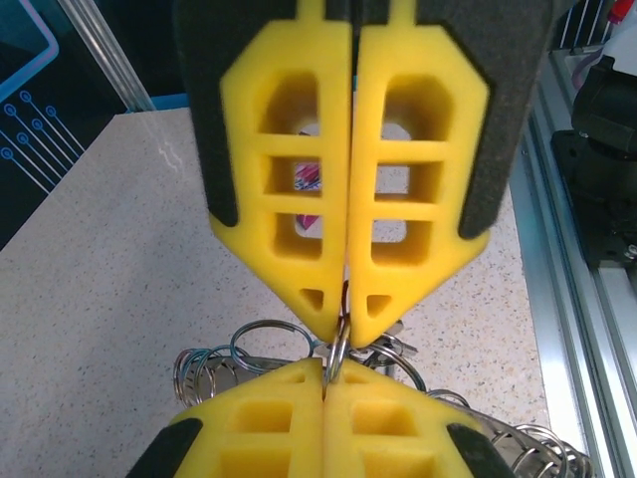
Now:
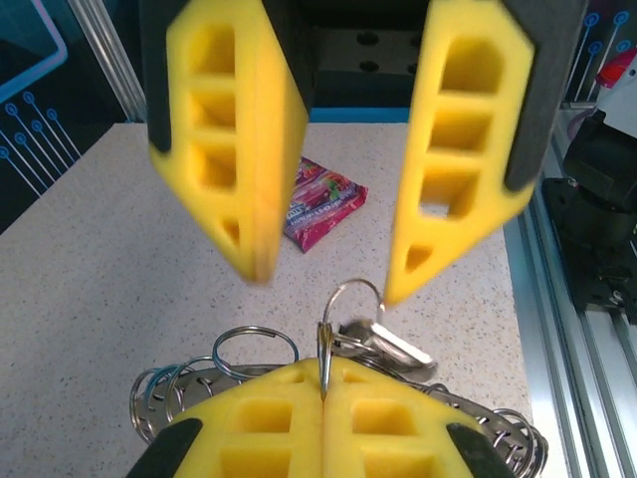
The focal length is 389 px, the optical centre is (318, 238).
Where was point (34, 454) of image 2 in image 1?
[59, 439]
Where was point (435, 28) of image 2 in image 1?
moved
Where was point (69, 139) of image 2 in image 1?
[70, 135]
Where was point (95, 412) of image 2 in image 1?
[111, 398]
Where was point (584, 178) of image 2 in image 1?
[595, 130]
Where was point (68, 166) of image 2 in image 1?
[73, 162]
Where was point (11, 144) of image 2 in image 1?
[14, 145]
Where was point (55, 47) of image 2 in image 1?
[45, 42]
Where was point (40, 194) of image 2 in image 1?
[48, 192]
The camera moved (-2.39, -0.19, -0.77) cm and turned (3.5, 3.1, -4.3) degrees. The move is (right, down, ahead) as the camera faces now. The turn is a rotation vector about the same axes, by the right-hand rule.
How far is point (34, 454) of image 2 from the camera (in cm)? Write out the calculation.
Match in image 1: (59, 439)
Lens distortion: small
Corrected for the turn = (59, 439) rotated by (-3.5, -3.1, 4.3) degrees = (1, 457)
Shift in x = 1 - 34 = -33 px
Pixels from centre = 1 - 318 = -317 px
Depth = (focal length · move right - pixels from centre · move ahead) / shift = (389 · (-2.39) - (-317) · (-0.77)) / (-33) = (-929.71 - 244.09) / (-33) = -1173.8 / (-33) = 35.6 cm
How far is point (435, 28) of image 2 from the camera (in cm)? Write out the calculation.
Match in image 1: it moved, so can't triangulate
Depth ≈ 6.9 cm
